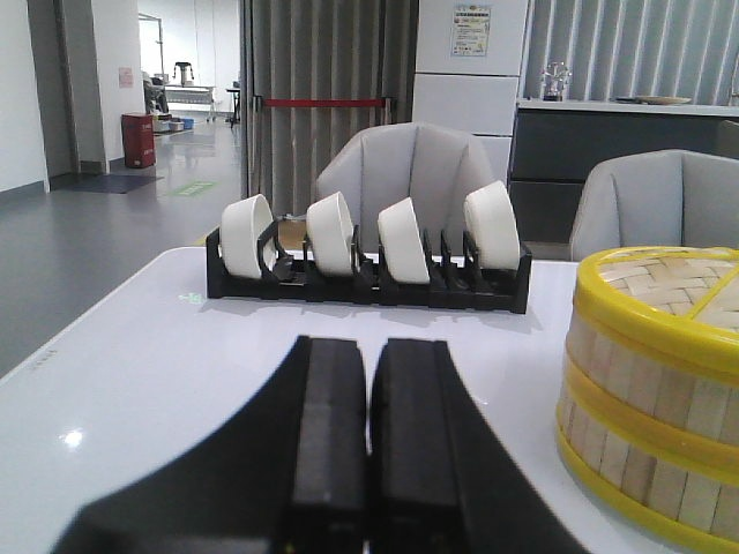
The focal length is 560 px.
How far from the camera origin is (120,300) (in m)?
0.69

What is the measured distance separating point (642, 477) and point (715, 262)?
0.16 meters

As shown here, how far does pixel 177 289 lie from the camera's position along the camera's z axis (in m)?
0.74

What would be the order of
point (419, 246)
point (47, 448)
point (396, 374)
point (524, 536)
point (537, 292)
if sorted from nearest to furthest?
point (524, 536) → point (396, 374) → point (47, 448) → point (419, 246) → point (537, 292)

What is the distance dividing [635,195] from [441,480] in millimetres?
1121

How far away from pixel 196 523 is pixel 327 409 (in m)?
0.03

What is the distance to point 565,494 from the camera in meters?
0.40

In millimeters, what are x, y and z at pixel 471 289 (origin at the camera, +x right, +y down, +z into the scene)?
(130, 48, 726)

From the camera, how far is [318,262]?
71.7 centimetres

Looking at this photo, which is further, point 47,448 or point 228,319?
point 228,319

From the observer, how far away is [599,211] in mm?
1033

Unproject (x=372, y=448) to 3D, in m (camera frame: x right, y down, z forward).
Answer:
(0.000, 0.033, 0.094)

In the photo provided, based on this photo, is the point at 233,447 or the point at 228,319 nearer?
the point at 233,447

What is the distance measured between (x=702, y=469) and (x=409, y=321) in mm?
368

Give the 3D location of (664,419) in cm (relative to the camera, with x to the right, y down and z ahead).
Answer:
(17.9, 10.2, 34.7)

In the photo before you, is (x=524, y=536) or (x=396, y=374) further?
(x=396, y=374)

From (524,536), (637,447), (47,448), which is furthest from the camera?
(47,448)

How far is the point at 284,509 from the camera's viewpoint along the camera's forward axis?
69 mm

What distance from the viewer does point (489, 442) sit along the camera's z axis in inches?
3.31

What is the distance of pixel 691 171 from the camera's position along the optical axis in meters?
1.09

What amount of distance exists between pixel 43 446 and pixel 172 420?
9.1cm

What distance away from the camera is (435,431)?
0.283ft

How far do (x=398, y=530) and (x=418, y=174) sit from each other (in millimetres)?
1517
